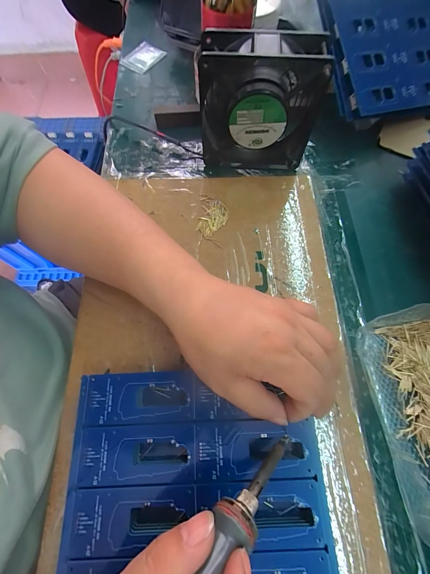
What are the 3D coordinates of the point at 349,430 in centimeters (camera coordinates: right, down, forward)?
(11.5, 12.3, 22.1)

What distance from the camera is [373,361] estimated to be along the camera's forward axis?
0.242 metres

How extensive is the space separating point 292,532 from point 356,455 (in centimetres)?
7.7

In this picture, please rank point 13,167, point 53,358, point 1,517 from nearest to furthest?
point 1,517
point 13,167
point 53,358

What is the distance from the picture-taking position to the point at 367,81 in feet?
0.973

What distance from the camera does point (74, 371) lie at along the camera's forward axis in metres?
0.243

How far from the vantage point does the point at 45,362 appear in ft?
0.791

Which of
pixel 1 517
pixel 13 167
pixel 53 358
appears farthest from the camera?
pixel 53 358

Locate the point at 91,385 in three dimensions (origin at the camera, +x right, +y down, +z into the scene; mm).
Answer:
(-106, 84, 220)

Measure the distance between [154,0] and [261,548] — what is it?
0.744 metres

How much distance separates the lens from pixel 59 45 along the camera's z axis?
1.355 m

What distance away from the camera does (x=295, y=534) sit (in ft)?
0.600

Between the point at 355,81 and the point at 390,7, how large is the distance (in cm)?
10.8

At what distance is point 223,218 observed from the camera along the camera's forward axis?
298 mm

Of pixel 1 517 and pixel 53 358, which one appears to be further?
pixel 53 358

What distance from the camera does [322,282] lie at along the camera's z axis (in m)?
0.268

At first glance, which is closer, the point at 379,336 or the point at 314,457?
the point at 314,457

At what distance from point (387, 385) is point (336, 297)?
0.089 metres

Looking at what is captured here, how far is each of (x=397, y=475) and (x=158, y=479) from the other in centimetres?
19.3

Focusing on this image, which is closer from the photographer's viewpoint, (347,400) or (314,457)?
(314,457)

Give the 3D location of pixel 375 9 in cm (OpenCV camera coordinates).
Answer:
(18.8, -32.5, 30.3)

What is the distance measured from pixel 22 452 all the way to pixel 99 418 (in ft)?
0.181

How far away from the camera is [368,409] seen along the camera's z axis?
0.230 metres
